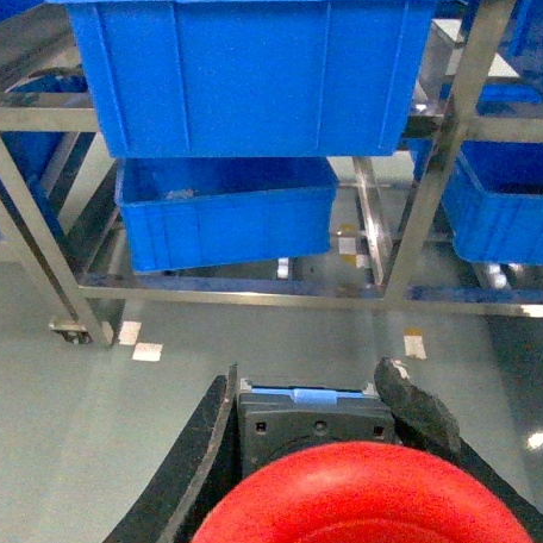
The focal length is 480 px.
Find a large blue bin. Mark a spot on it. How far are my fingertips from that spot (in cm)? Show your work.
Where the fingertips would meet: pixel (302, 394), depth: about 10.0 cm
Large blue bin: pixel (217, 72), depth: about 46.1 cm
Ahead = object depth - fingertip depth = 46.1 - 10.0 = 36.1 cm
Right of the fingertips: about -5.0 cm
Down from the fingertips: about -22.9 cm
Distance = sqrt(ahead^2 + right^2 + down^2) = sqrt(36.1^2 + (-5.0)^2 + (-22.9)^2) = 43.0 cm
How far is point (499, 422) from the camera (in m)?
1.076
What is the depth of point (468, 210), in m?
0.976
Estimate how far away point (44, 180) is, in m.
1.010
